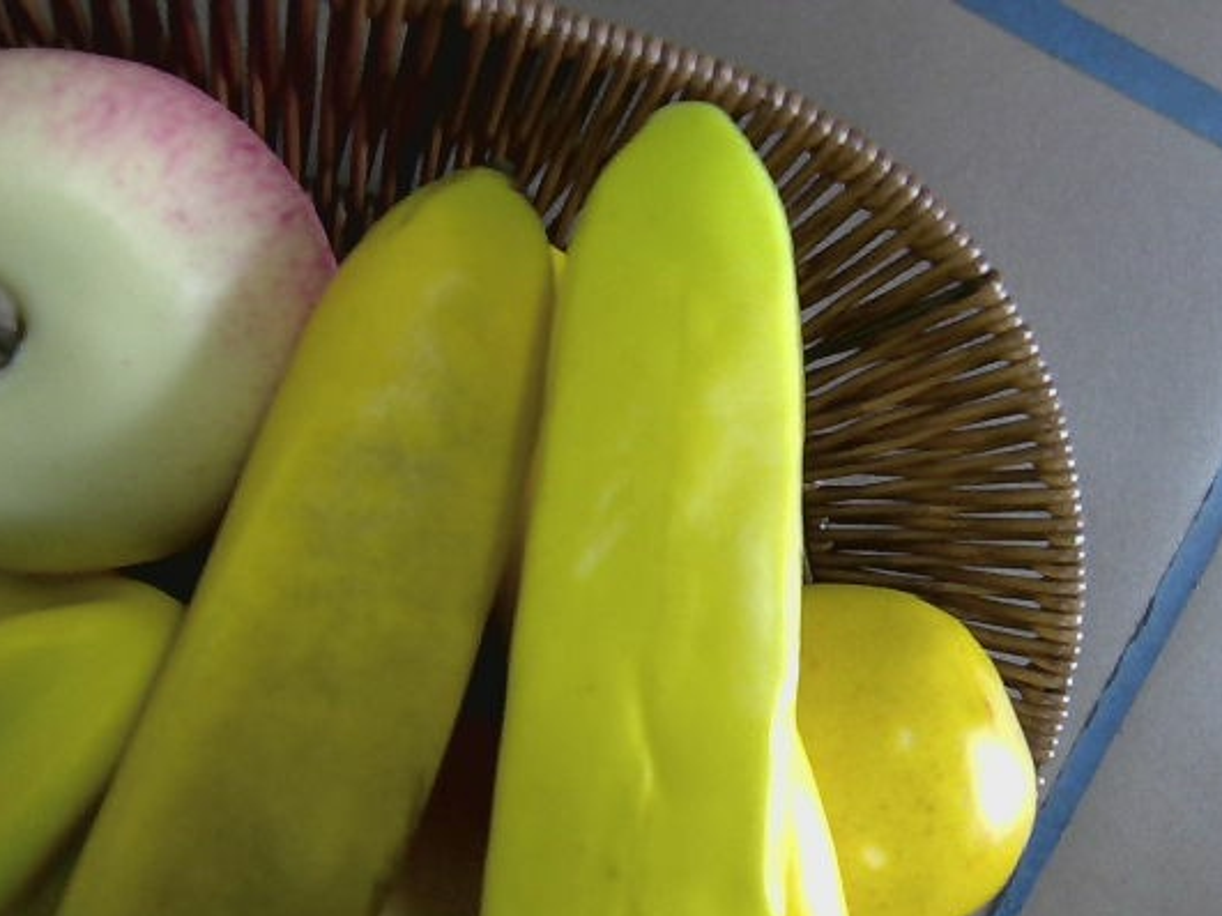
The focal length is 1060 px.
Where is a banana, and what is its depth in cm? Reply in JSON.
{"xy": [242, 852], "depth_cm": 13.4}
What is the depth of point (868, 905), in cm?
18.1
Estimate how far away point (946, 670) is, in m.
0.186
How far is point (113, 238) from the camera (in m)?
0.138
